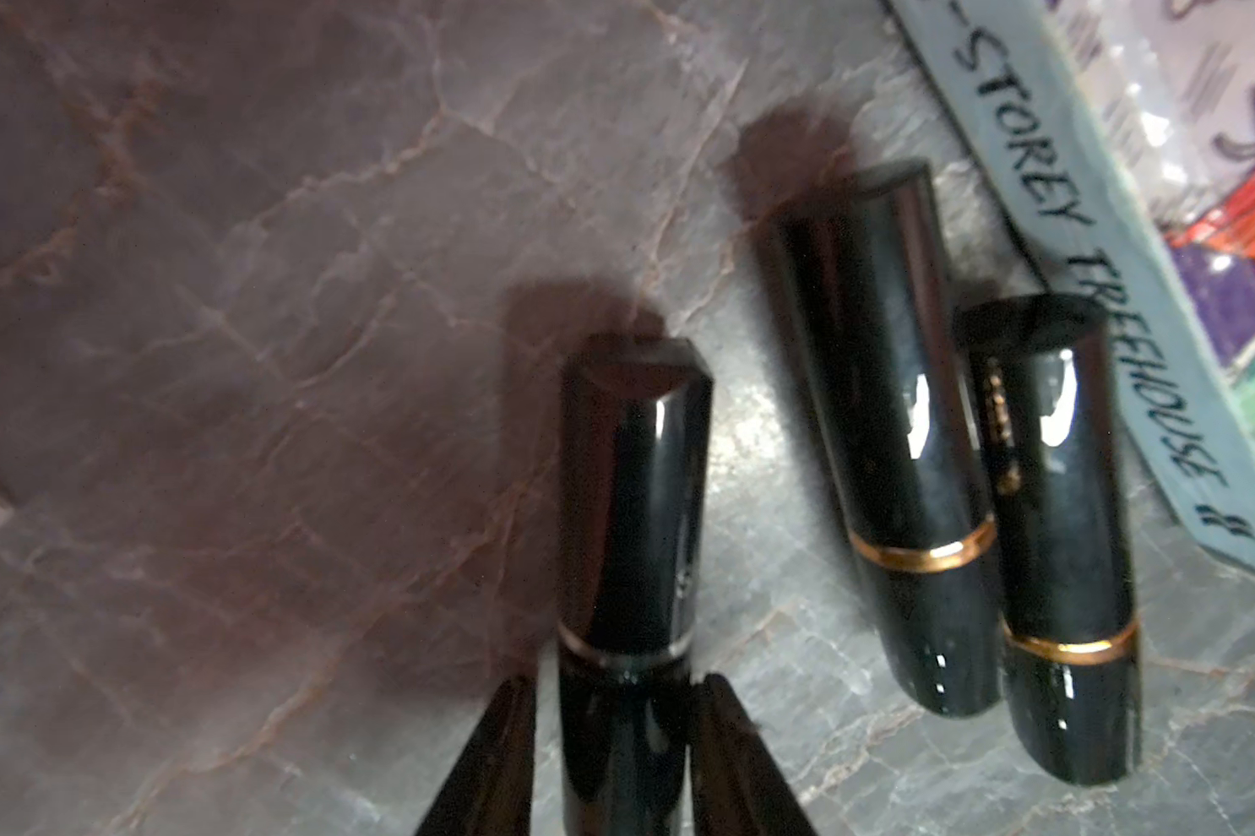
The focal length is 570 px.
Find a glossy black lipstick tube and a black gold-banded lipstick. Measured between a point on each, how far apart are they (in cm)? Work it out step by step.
Glossy black lipstick tube: at (948, 577), depth ≈ 8.2 cm
Black gold-banded lipstick: at (1038, 340), depth ≈ 7.7 cm
Gap in the image plane ≈ 3.3 cm
Depth gap = 8.2 - 7.7 = 0.5 cm
Total distance = √(gap in the image plane² + depth gap²) = √(3.3² + 0.5²) = 3.3 cm
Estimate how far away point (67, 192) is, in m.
0.070
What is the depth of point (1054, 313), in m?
0.080
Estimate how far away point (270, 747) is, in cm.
9.5
